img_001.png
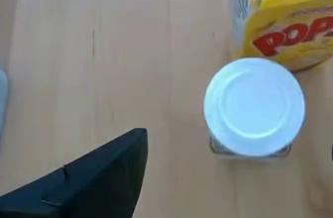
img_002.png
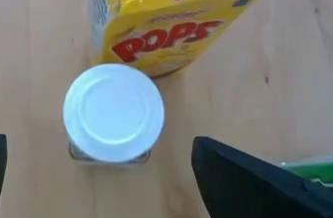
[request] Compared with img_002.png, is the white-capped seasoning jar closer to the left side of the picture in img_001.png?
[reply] no
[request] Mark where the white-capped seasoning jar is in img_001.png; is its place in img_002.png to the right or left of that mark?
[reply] left
